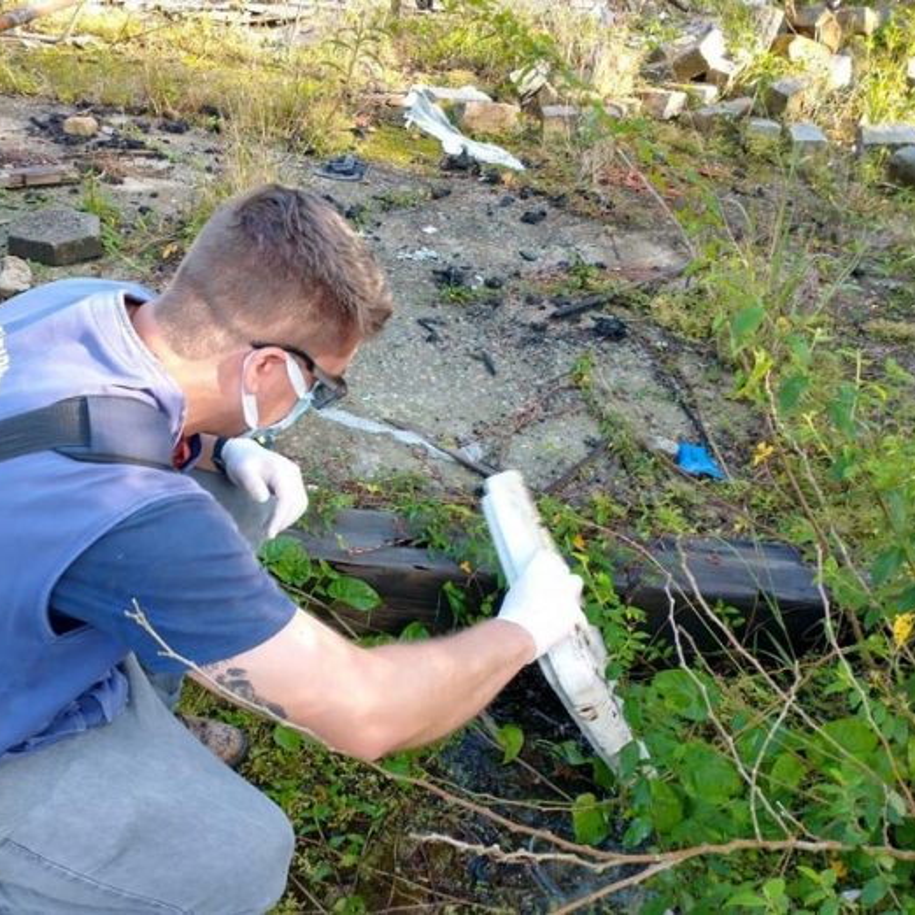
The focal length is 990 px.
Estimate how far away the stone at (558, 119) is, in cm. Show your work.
Edge pixels: (541, 118), (580, 118)
Physical span ≈ 23.9 cm
Apparent span = 580 - 541 = 39 px
Depth = focal length × physical span / apparent span = 990 × 23.9 / 39 = 606.7 cm
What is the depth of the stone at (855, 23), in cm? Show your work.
Edge pixels: (838, 19), (880, 19)
Physical span ≈ 34.4 cm
Apparent span = 880 - 838 = 42 px
Depth = focal length × physical span / apparent span = 990 × 34.4 / 42 = 810.9 cm
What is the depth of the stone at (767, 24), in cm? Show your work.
Edge pixels: (766, 2), (770, 48)
Physical span ≈ 35.6 cm
Apparent span = √((770 - 766)² + (48 - 2)²) = 46 px
Depth = focal length × physical span / apparent span = 990 × 35.6 / 46 = 766.2 cm
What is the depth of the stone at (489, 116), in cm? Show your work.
Edge pixels: (458, 117), (520, 119)
Physical span ≈ 39.4 cm
Apparent span = √((520 - 458)² + (119 - 117)²) = 62 px
Depth = focal length × physical span / apparent span = 990 × 39.4 / 62 = 629.1 cm
